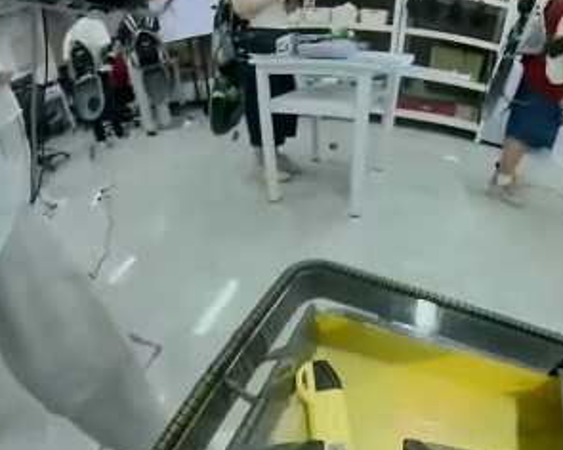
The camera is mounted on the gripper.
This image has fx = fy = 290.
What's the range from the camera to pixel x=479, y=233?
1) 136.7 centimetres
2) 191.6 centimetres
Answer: 1
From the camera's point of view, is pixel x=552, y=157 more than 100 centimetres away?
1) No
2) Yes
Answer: 2
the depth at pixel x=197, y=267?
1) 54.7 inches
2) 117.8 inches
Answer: 1
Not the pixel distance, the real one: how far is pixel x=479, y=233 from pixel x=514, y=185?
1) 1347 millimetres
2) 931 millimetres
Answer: 2
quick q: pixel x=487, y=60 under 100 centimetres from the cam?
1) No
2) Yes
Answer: 1
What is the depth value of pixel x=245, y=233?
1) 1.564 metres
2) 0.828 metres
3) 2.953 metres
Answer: 1
